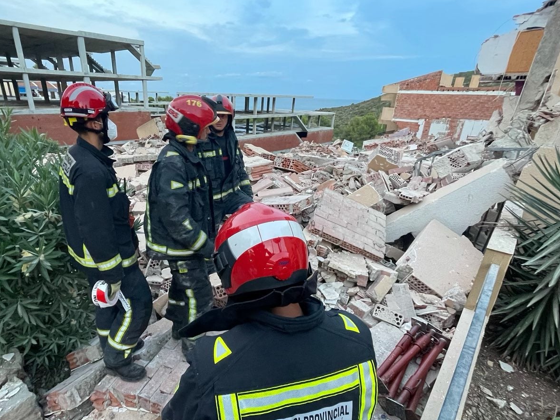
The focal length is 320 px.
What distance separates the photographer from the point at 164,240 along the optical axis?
2.59 m

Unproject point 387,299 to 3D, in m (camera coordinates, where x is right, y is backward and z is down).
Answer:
(1.26, -4.03, 1.09)

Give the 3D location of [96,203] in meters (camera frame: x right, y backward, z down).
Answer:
(-1.23, -2.03, -0.04)

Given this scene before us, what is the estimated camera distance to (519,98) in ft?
33.8

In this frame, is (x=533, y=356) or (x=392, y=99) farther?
(x=392, y=99)

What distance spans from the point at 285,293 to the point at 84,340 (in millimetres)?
2564

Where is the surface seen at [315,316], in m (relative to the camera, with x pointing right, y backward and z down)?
(0.11, -1.09, 0.36)

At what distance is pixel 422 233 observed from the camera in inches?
197

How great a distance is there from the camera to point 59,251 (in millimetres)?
2279

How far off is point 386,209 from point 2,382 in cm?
568

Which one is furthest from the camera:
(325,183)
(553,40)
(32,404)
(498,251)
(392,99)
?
(392,99)

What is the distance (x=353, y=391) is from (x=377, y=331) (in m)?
2.59

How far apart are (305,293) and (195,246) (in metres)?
1.62

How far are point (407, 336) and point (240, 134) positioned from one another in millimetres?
16836

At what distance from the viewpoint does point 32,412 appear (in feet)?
7.16

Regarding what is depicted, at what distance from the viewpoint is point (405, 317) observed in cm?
378

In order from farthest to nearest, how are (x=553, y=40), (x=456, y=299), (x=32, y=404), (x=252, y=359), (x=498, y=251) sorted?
(x=553, y=40), (x=456, y=299), (x=498, y=251), (x=32, y=404), (x=252, y=359)

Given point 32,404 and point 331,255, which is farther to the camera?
point 331,255

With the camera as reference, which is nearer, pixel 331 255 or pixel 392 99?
pixel 331 255

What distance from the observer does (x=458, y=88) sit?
26230mm

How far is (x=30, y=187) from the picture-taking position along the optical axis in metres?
2.33

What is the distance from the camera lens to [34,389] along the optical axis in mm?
2439

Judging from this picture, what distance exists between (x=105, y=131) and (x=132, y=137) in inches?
503
